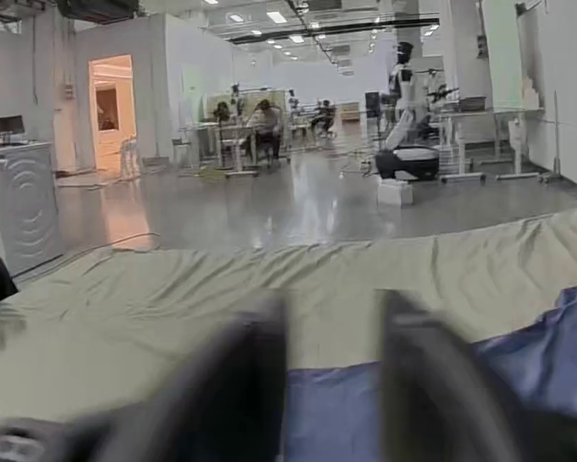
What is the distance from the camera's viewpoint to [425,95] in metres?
4.001

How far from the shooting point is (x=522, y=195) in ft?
10.007

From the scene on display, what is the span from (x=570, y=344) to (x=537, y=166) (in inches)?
161.61

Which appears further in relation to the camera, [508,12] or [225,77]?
[225,77]

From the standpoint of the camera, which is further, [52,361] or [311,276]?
[311,276]

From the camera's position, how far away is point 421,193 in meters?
3.687

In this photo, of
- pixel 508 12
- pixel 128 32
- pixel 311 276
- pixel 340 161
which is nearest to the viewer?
pixel 311 276

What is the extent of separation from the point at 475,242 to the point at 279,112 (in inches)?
218.43

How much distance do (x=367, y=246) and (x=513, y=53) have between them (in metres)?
3.544

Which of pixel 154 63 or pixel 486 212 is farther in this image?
pixel 154 63

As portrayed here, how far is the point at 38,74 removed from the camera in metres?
6.533

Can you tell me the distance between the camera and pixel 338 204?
12.259 ft

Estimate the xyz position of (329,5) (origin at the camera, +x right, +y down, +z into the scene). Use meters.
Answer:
(0.793, -4.598, 7.191)

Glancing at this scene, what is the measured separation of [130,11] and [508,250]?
7.930 meters

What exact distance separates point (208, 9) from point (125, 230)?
5.994 metres

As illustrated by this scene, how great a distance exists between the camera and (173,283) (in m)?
1.100

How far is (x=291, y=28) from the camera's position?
762.6 centimetres

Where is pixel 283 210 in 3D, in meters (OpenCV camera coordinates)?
(-0.046, -0.191, 3.760)

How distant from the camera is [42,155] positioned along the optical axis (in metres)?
2.500

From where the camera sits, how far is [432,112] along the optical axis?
4.161m

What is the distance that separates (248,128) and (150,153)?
7.594ft

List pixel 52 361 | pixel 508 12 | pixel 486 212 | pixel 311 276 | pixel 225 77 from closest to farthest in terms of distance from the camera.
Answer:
1. pixel 52 361
2. pixel 311 276
3. pixel 486 212
4. pixel 508 12
5. pixel 225 77

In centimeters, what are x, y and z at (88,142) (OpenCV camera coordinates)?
(-402.3, -154.7, 722.4)
